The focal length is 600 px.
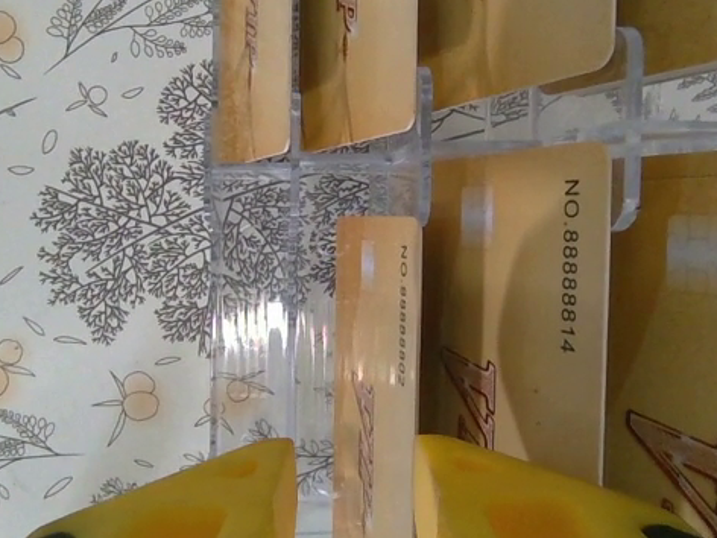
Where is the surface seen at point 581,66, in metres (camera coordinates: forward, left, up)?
(0.081, -0.031, 0.028)

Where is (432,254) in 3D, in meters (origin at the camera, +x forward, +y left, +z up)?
(0.115, -0.014, 0.003)

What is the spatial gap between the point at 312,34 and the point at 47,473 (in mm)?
153

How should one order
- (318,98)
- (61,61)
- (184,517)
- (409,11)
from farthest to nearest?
(61,61) > (318,98) > (409,11) > (184,517)

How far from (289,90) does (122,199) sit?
8.0 centimetres

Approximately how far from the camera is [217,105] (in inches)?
6.65

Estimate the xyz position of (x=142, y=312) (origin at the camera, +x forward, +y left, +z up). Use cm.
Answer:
(17.7, 6.5, -1.3)

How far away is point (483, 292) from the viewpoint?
0.332 ft

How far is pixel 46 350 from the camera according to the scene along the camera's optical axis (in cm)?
17.9

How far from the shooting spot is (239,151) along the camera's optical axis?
0.503 feet

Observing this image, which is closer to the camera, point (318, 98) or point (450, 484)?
point (450, 484)

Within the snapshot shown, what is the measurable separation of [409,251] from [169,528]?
5.5cm

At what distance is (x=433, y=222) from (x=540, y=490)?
5.4 cm

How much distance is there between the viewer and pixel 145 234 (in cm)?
17.5

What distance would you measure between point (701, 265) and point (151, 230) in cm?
14.4

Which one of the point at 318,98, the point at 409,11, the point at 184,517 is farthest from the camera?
the point at 318,98

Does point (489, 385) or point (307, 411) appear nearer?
point (489, 385)

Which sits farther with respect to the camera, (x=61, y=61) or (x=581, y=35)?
(x=61, y=61)

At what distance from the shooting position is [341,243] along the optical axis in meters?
0.143

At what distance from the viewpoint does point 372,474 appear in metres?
0.121

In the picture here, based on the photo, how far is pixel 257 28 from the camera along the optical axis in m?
0.139

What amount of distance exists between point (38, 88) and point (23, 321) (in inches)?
2.78

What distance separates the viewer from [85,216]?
175 millimetres
